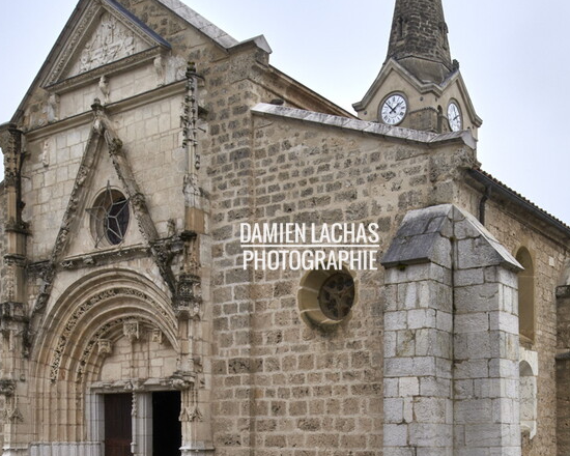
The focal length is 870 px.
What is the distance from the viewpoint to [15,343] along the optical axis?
1555cm

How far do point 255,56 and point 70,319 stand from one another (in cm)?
570

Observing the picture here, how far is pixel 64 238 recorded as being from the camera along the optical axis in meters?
15.3

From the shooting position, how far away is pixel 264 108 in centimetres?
1327

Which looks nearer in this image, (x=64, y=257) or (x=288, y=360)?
(x=288, y=360)

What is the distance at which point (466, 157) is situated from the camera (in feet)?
37.2

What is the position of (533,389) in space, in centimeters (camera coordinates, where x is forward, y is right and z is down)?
(1377, 396, 257)

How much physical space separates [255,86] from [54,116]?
4767 millimetres

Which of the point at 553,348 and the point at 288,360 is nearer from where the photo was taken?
the point at 288,360

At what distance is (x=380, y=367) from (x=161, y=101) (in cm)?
594

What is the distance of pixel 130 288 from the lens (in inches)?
567

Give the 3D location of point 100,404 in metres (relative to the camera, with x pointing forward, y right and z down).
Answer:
(15.57, -3.29, 3.15)

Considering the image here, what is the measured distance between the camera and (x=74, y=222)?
1528 centimetres

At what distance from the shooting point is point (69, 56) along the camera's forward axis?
639 inches

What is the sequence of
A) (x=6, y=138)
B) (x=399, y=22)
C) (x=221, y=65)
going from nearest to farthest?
(x=221, y=65), (x=6, y=138), (x=399, y=22)

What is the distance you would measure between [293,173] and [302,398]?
325 centimetres

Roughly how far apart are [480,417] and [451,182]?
9.80 ft

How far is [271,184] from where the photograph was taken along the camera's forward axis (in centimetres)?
1306

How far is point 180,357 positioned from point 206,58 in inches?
187

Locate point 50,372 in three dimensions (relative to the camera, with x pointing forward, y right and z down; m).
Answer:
(15.54, -4.16, 2.56)

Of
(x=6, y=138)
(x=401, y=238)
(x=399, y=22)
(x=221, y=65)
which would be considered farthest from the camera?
(x=399, y=22)

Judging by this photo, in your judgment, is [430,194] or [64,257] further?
[64,257]

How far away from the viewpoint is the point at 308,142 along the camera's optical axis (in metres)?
12.7
